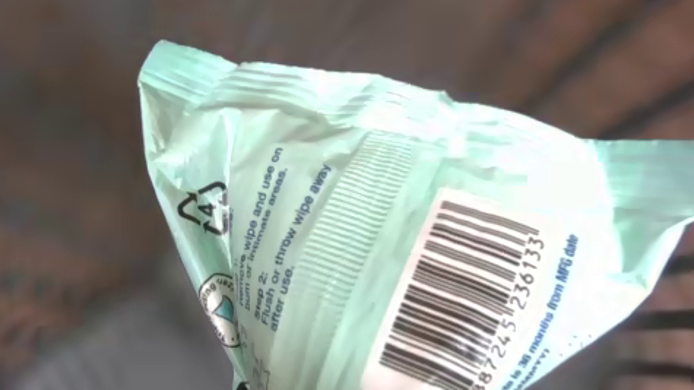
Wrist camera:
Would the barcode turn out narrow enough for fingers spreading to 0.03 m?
Yep.
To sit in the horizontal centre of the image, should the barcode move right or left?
Left.
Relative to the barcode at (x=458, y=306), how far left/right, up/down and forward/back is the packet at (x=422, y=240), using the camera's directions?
Left: 0.004 m, then up: 0.009 m, then forward: 0.005 m.
